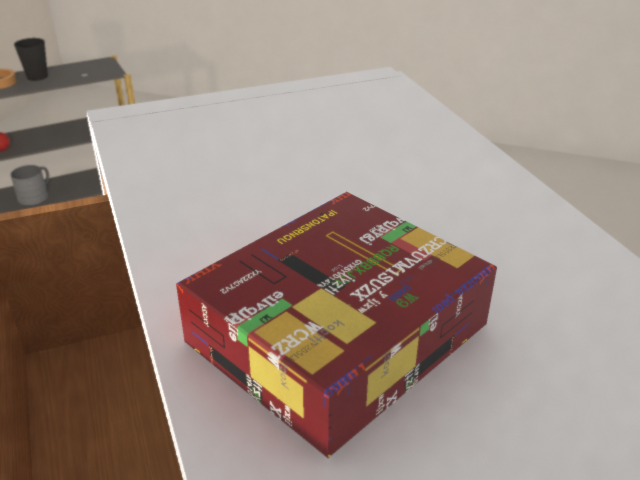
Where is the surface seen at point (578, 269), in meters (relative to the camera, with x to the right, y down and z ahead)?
(0.107, 0.012, 0.288)

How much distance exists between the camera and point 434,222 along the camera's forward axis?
31.6 cm

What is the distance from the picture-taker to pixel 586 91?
3.42 meters

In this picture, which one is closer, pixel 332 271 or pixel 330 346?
pixel 330 346

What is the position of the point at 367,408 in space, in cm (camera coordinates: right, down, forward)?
(1.5, 5.2, 21.5)

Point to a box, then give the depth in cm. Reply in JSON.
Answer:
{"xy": [335, 315], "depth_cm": 22.1}

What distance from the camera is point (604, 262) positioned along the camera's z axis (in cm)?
29.2

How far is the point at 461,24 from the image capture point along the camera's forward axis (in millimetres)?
3435

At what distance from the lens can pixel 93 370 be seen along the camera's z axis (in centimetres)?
43.6

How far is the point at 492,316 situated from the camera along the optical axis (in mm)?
264

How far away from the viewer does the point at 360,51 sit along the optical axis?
3.67 metres

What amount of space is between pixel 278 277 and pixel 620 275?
0.14 meters

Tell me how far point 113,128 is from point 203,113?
52mm

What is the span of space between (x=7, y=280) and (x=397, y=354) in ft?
0.95

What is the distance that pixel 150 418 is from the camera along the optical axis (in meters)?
0.41

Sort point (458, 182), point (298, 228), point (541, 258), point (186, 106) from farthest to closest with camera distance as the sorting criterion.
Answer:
1. point (186, 106)
2. point (458, 182)
3. point (541, 258)
4. point (298, 228)

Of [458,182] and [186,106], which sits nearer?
[458,182]

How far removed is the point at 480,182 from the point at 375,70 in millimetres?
152
